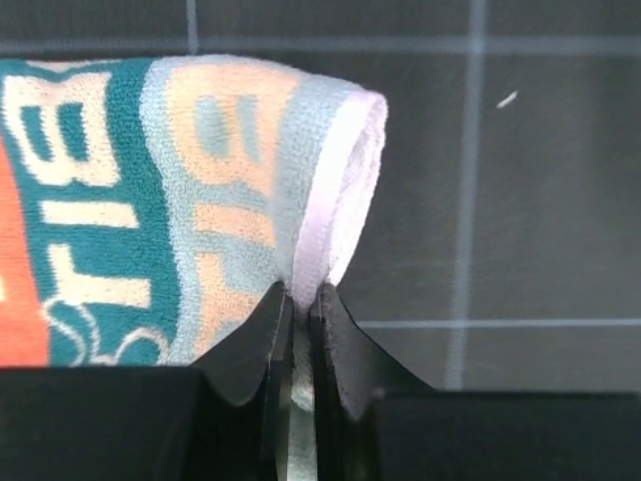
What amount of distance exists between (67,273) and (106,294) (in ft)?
0.052

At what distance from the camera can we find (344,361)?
0.292ft

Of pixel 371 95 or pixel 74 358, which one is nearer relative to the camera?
pixel 371 95

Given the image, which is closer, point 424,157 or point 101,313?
point 101,313

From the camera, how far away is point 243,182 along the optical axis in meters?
0.147

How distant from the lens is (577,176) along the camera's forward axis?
0.665ft

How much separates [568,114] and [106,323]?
188 millimetres

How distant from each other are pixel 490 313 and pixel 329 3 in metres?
0.138

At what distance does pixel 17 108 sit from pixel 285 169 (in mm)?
92

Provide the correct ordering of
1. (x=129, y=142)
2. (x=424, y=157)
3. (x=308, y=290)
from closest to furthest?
(x=308, y=290) < (x=129, y=142) < (x=424, y=157)

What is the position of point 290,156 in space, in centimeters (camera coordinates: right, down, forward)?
(-0.8, -2.2, 13.2)

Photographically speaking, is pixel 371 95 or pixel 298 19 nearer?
pixel 371 95

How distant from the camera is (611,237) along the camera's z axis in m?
0.209

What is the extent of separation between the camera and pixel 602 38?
0.192 metres

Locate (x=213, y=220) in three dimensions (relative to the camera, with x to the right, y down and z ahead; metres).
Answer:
(-0.033, -0.006, 0.158)

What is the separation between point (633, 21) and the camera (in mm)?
190

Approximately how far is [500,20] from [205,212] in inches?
5.08

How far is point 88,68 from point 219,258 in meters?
0.073

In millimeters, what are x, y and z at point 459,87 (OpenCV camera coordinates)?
(52, -58, 194)

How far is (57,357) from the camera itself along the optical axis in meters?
0.187

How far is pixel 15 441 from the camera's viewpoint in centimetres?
3.1

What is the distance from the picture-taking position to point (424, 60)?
0.626ft

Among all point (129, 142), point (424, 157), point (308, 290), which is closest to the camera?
point (308, 290)
